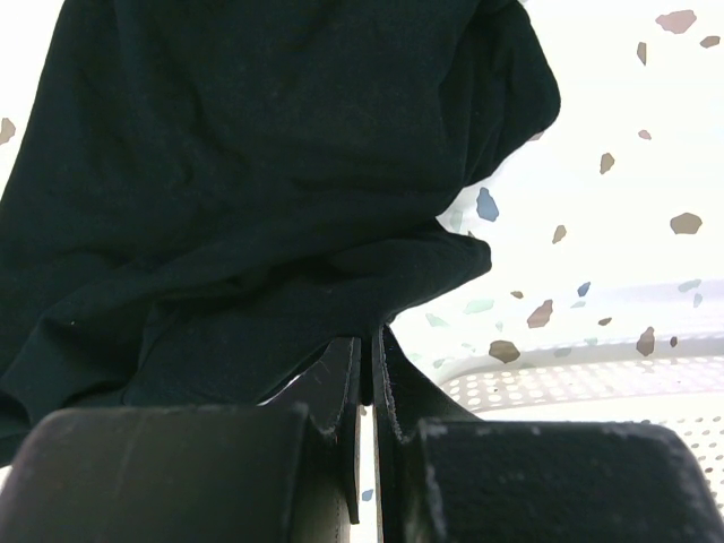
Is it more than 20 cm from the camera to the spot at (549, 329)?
yes

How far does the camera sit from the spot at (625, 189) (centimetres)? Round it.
27 cm

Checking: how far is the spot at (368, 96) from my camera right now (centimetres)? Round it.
23 cm

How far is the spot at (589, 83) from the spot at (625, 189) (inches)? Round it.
3 in

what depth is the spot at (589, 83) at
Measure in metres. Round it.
0.25 m

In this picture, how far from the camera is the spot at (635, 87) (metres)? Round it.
0.25 m

